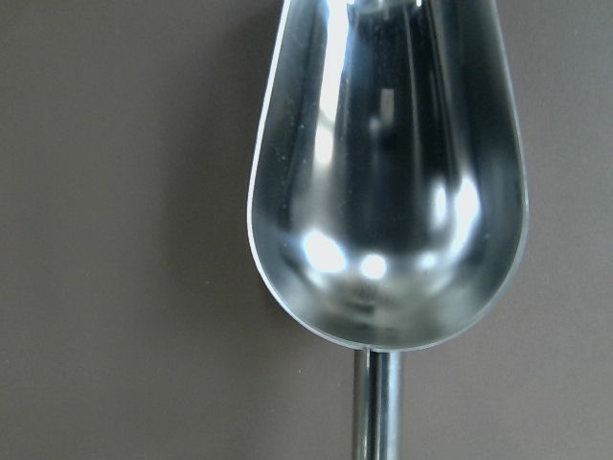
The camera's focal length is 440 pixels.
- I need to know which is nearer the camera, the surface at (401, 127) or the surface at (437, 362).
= surface at (401, 127)
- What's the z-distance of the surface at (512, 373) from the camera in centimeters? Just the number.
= 20.1
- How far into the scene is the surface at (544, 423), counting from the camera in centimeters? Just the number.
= 20.4
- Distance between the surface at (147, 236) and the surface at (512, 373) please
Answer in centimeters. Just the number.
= 17.7
